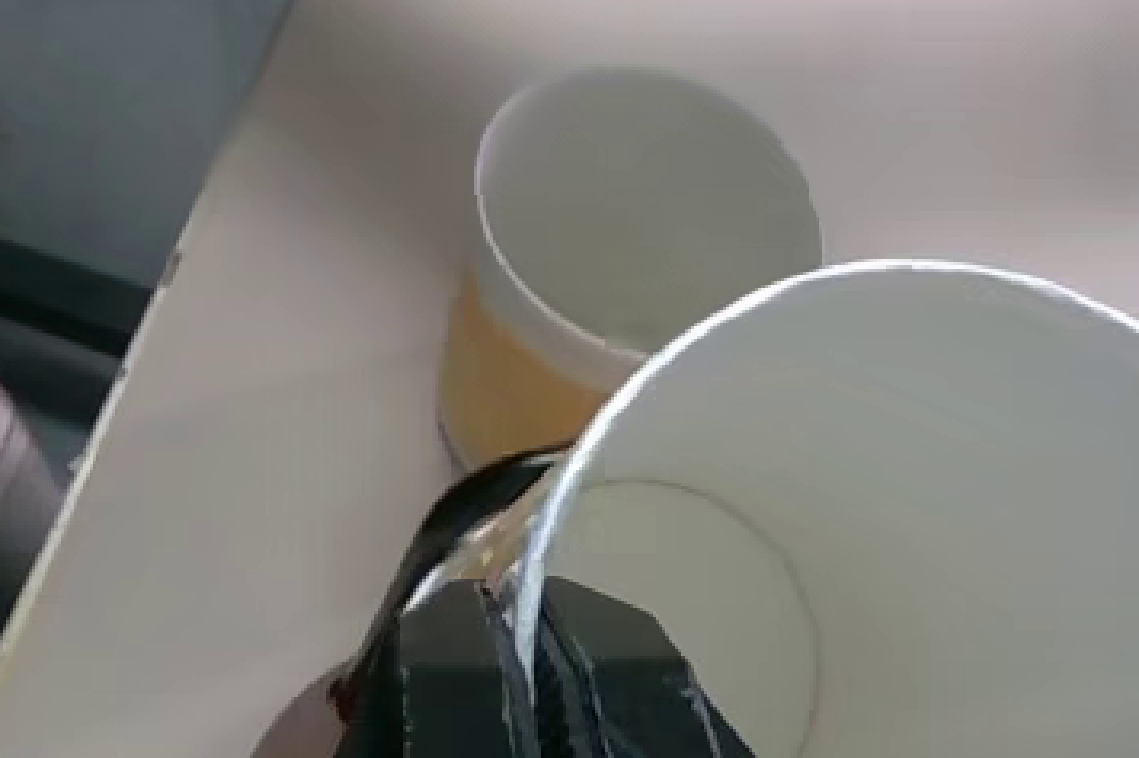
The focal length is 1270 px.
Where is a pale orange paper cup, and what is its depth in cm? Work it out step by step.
Position in the image: (638, 199)
Endpoints: (448, 333), (755, 119)
Size in pixels = √((755 − 448)² + (333 − 119)²) = 374 px
Actual size ≈ 7.6 cm
Depth = focal length × actual size ÷ size in pixels = 1270 × 7.6 ÷ 374 = 25.8 cm
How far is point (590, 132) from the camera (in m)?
0.262
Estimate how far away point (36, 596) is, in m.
0.283
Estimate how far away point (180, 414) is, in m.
0.306
